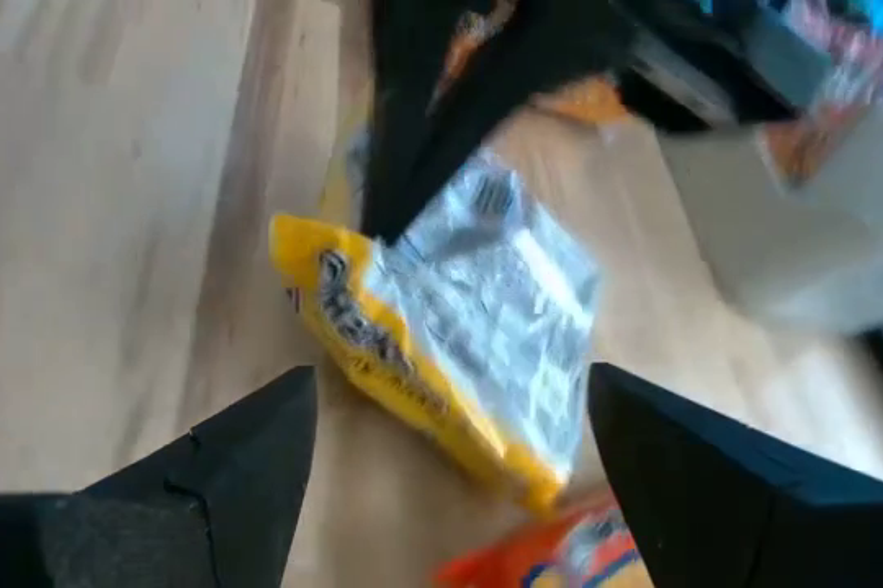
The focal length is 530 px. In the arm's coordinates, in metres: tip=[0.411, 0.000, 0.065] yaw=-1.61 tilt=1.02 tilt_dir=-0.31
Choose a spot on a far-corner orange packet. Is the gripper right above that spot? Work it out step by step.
Far-corner orange packet: at (568, 552)
Where the gripper would land: (344, 480)
Error right in the picture ≈ 0.060 m
Error up in the picture ≈ -0.021 m
Picture right, in the arm's axes = (cos(yaw), sin(yaw)) = (cos(-1.61), sin(-1.61)) = (-0.039, -0.999)
Picture up, in the arm's axes = (-sin(yaw), cos(yaw)) = (0.999, -0.039)
Move = error right · picture right + error up · picture up = 0.060 · (-0.039, -0.999) + (-0.021) · (0.999, -0.039) = (-0.023, -0.059) m
Target = tip + move = (0.411, 0.000) + (-0.023, -0.059) = (0.388, -0.059) m
Distance to move = √((-0.023)² + (-0.059)²) = 0.063 m
Lined up (within 0.02 m)? 0.063 ≥ 0.02, so no
